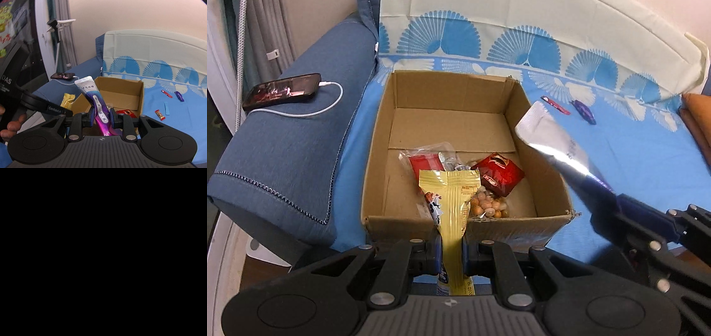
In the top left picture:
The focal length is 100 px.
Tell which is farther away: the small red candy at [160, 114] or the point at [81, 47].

the point at [81, 47]

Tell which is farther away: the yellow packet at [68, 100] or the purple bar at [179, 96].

the purple bar

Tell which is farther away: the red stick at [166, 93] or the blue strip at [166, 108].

the red stick

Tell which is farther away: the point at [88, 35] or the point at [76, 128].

the point at [88, 35]

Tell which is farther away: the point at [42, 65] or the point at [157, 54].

the point at [42, 65]

